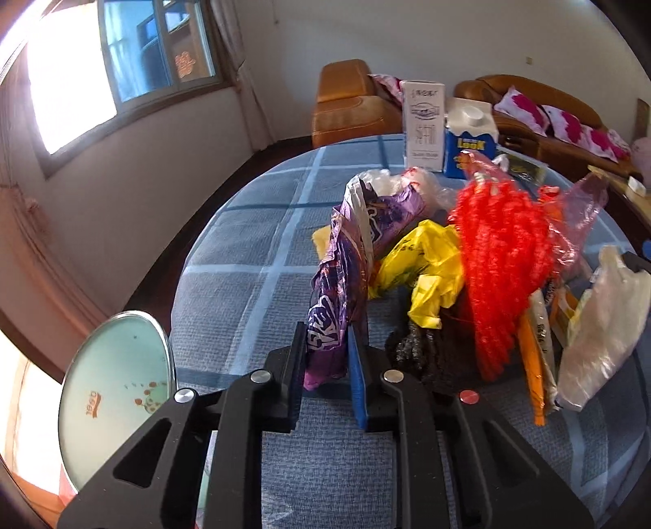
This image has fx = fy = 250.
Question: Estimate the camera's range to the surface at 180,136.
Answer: 51.2 in.

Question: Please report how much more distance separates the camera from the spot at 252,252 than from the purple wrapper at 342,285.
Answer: By about 4.2 in.

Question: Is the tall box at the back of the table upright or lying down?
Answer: Upright

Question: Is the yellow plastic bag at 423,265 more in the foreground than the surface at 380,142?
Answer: yes

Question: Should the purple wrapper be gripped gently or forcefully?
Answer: Gently

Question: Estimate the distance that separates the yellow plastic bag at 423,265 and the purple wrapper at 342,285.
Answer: They're about 1.8 in apart.

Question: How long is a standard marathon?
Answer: About 42.2 kilometres

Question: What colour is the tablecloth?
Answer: Blue

